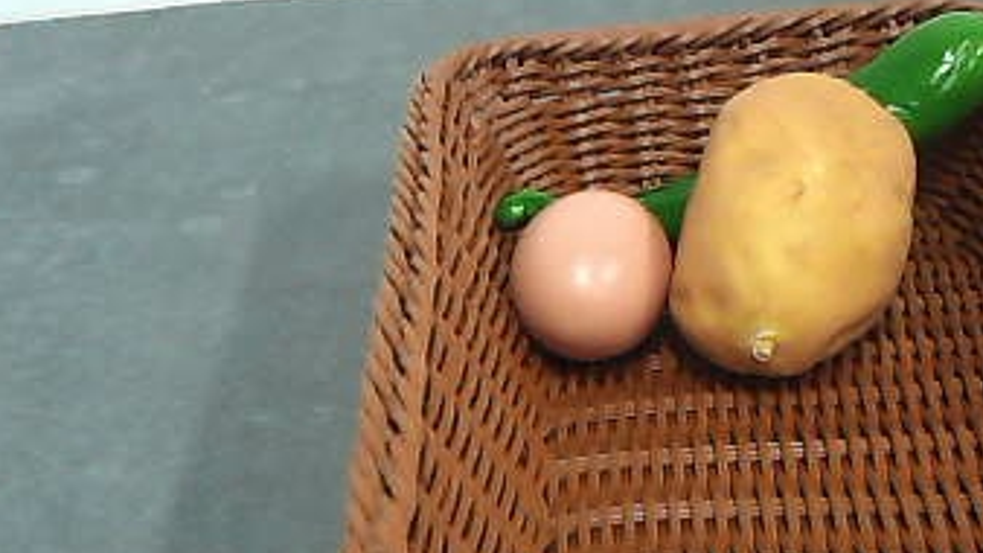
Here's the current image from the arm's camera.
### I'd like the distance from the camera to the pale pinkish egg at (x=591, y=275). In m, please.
Looks like 0.337 metres.

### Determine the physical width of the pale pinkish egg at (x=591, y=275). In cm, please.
It's about 4.2 centimetres across.

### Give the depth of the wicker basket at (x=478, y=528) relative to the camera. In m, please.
Approximately 0.271 metres.

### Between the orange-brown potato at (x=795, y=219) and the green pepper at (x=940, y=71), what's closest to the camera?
It's the orange-brown potato.

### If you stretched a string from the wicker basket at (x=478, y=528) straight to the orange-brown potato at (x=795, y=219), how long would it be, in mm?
The distance is about 108 millimetres.

